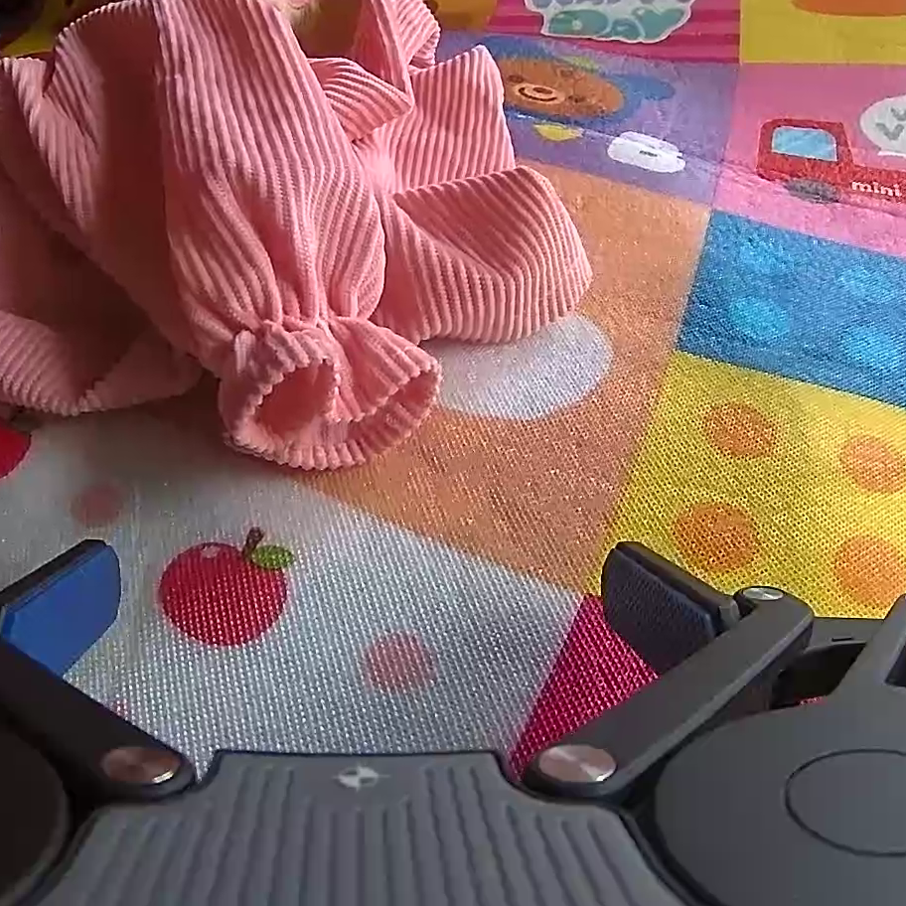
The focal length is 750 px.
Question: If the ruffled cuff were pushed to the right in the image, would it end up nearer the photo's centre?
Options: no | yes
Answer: yes

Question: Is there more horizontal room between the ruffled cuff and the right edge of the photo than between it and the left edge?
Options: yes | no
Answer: yes

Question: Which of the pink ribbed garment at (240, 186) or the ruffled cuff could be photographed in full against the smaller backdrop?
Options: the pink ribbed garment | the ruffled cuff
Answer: the ruffled cuff

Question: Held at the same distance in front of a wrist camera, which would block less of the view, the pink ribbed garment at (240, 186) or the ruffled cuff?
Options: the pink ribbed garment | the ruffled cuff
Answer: the ruffled cuff

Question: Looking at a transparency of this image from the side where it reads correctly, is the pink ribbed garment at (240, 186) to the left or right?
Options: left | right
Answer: left

